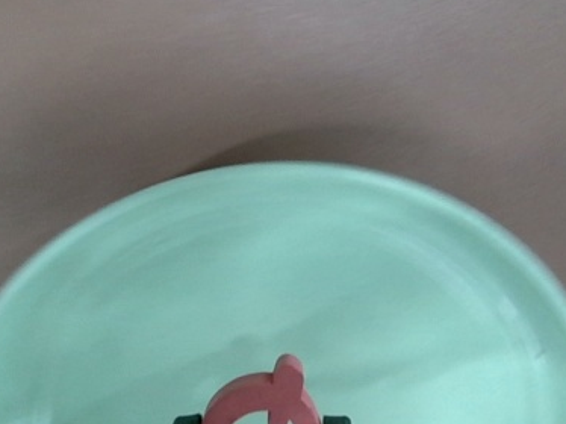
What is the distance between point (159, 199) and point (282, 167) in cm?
3.4

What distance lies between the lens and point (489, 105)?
0.571 ft

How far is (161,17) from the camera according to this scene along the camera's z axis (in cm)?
16.6

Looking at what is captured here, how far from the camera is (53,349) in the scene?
0.177 m

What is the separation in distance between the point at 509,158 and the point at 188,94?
0.098m

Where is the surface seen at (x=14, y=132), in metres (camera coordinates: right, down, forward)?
(-0.078, -0.023, 0.173)

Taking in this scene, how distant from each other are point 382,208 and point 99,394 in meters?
0.107

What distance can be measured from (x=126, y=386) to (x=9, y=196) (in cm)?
6.9

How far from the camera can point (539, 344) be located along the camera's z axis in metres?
0.175

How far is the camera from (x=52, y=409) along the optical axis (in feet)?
0.598

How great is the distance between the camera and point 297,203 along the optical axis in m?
0.170

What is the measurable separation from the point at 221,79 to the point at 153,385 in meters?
0.098

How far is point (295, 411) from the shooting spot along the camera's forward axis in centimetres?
14.6

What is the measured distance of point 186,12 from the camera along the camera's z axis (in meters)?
0.166

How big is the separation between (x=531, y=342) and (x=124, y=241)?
12.6 centimetres

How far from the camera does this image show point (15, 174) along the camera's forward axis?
0.576 ft

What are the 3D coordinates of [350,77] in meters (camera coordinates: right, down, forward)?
(0.020, -0.039, 0.171)

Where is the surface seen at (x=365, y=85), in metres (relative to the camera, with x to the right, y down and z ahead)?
(0.024, -0.037, 0.172)
